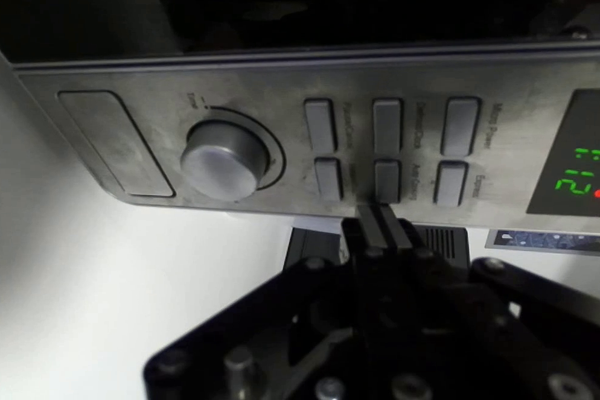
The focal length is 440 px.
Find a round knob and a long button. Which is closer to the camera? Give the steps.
Round knob: at (224, 160), depth ≈ 14.9 cm
Long button: at (462, 108), depth ≈ 12.6 cm
Compare the depths: 12.6 < 14.9
Closer: long button
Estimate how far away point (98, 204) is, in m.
0.217
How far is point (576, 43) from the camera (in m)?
0.107
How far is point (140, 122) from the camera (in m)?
0.158
